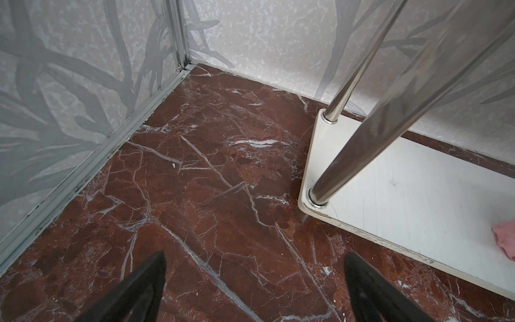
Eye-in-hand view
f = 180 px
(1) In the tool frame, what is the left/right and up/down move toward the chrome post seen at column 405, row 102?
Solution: 96 mm to the right, then 67 mm up
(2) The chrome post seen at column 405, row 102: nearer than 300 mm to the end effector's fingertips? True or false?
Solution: true
